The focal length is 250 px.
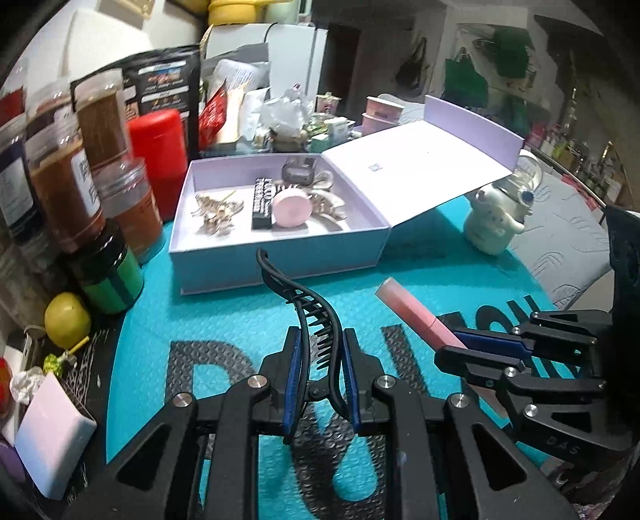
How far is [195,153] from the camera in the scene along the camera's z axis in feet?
1.257

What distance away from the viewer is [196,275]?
0.693ft

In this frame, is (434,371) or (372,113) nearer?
(434,371)

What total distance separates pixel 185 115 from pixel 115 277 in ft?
1.018

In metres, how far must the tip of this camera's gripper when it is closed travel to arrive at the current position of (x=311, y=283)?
0.130

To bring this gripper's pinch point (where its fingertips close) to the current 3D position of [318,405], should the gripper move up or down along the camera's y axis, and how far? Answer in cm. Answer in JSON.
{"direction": "down", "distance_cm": 7.0}

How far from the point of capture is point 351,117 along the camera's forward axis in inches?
123.06

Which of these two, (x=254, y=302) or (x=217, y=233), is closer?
(x=254, y=302)

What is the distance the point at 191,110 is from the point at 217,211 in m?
0.237

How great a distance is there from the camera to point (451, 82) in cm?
127.0

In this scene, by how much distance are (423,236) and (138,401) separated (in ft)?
1.362

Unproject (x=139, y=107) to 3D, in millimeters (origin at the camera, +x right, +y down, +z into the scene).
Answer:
(-279, -256, 241)

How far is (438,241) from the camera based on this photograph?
0.359 metres

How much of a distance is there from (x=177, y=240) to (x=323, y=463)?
236 millimetres

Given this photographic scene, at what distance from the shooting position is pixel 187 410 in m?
0.061

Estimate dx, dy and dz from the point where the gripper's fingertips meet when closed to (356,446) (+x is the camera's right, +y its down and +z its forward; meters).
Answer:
(0.029, 0.097, 0.018)

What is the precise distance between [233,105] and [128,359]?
1.537ft

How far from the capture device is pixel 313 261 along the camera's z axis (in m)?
0.249

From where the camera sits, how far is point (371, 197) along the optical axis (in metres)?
0.286

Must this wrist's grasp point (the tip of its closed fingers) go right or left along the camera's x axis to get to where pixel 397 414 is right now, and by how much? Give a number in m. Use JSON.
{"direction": "right", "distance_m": 0.024}

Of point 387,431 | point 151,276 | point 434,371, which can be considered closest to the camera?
point 387,431

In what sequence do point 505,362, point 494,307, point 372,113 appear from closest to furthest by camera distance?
1. point 505,362
2. point 494,307
3. point 372,113

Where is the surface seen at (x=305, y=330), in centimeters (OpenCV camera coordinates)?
(-0.6, 2.9, 11.9)

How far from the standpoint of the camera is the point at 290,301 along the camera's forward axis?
0.137 metres

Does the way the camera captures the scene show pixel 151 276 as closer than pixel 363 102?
Yes

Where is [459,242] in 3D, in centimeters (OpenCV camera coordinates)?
(23.9, -4.8, 36.8)

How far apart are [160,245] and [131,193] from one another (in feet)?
0.269
